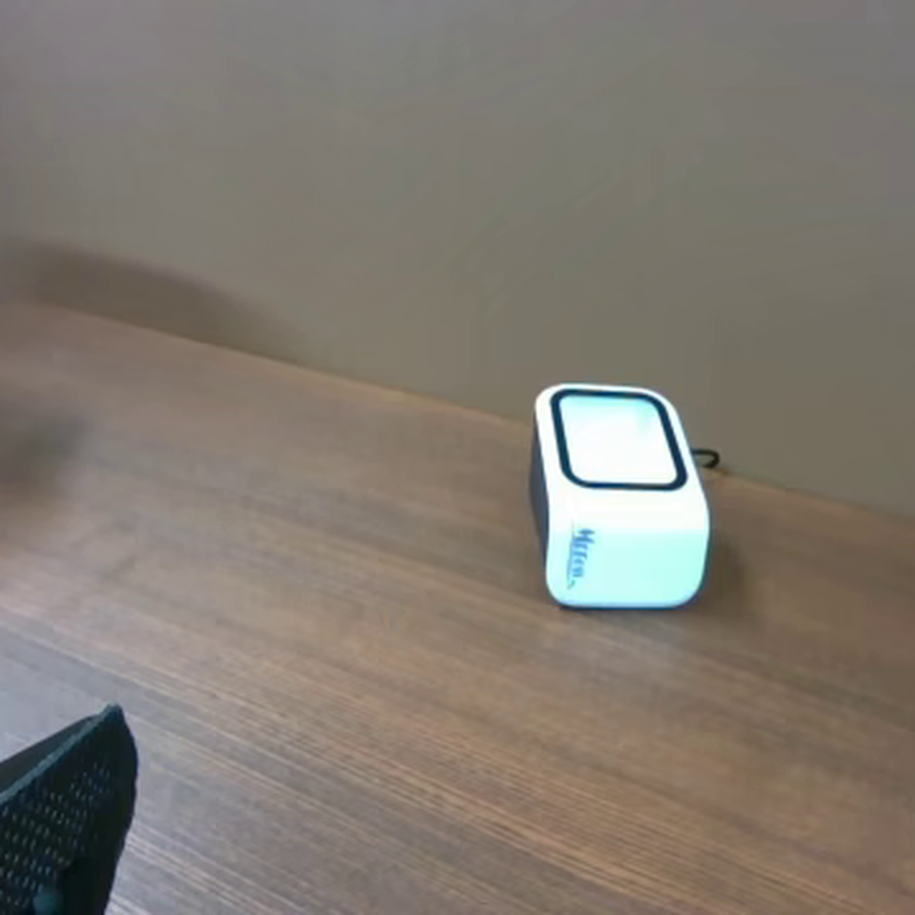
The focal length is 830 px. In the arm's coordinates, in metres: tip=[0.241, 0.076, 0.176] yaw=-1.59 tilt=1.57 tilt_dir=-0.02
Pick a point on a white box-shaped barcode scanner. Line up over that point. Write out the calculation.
White box-shaped barcode scanner: at (618, 496)
Spot straight below the gripper: below the image
Offset right in the image ~ 0.060 m
Offset up in the image ~ 0.325 m
Image right, in the arm's axes = (cos(yaw), sin(yaw)) = (cos(-1.59), sin(-1.59)) = (-0.019, -1.000)
Image up, in the arm's axes = (-sin(yaw), cos(yaw)) = (1.000, -0.019)
Move = offset right * image right + offset up * image up = 0.060 * (-0.019, -1.000) + 0.325 * (1.000, -0.019) = (0.324, -0.066) m
Target = tip + move = (0.241, 0.076) + (0.324, -0.066) = (0.565, 0.010) m
Distance to move = sqrt(0.324**2 + (-0.066)**2) = 0.331 m
Already lined up (within 0.02 m)? 0.331 >= 0.02, so no
